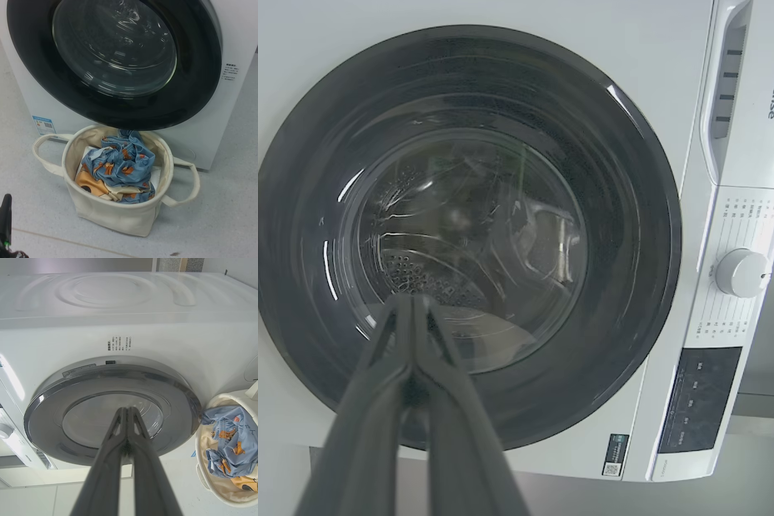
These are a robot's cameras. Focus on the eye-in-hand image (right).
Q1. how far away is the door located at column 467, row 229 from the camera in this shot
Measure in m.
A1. 0.518m

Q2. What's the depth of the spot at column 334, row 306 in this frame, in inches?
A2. 19.0in

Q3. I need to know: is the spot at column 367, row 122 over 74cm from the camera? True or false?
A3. false

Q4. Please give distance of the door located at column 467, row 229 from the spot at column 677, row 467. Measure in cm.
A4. 43.6cm

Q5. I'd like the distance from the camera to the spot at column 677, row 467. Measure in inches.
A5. 24.0in

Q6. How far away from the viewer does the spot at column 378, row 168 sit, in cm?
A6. 47.1cm

